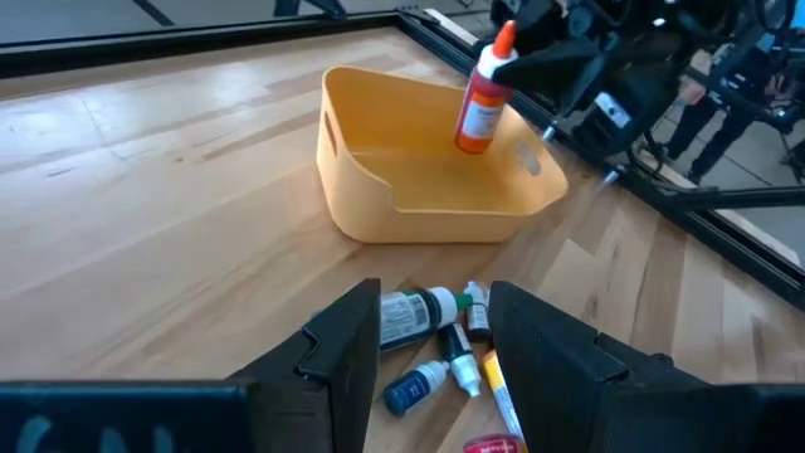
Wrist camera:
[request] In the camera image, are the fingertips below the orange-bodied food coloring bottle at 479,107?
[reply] Yes.
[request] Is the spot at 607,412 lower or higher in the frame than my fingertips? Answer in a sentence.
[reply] In the frame, the spot at 607,412 appears lower than the fingertips.
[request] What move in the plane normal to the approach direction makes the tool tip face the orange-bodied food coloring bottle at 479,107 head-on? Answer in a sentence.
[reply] The lateral and vertical move bringing the gripper in line with the orange-bodied food coloring bottle at 479,107 is 5cm right and 4cm up.
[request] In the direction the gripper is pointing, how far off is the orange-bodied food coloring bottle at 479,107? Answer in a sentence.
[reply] The orange-bodied food coloring bottle at 479,107 lies ahead of the gripper tips, along the gripper axis, by 25cm.
